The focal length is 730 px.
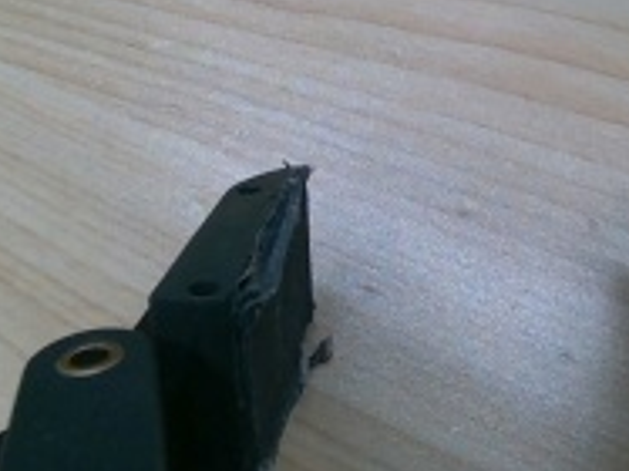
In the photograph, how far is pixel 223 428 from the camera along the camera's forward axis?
73 mm

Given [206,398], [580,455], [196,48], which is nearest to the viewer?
[206,398]

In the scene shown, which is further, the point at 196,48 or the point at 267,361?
the point at 196,48

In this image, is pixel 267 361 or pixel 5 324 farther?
pixel 5 324

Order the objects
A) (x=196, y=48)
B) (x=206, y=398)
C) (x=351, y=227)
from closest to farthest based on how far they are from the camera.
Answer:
(x=206, y=398)
(x=351, y=227)
(x=196, y=48)

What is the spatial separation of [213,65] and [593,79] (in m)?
0.068

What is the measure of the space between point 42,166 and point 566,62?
0.300ft

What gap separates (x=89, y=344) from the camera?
0.071 meters

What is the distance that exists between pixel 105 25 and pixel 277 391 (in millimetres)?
90

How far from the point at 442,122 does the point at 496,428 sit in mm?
52

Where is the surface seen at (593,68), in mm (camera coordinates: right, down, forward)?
(50, -30, 124)

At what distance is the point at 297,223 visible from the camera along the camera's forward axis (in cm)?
8.9

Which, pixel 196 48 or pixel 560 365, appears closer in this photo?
pixel 560 365

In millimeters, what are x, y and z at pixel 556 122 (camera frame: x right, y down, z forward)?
(41, -19, 120)

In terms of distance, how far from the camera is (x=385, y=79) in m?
0.128

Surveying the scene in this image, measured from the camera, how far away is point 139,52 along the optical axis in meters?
0.138

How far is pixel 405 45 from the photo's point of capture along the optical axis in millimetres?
131

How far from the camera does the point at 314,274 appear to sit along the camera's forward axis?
11.3 cm

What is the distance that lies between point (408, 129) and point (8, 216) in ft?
0.215

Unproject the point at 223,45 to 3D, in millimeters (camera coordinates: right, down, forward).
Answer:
(-16, -35, 136)

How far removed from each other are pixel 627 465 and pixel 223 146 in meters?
0.079

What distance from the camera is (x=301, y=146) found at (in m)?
0.124

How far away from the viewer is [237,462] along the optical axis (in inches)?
2.89
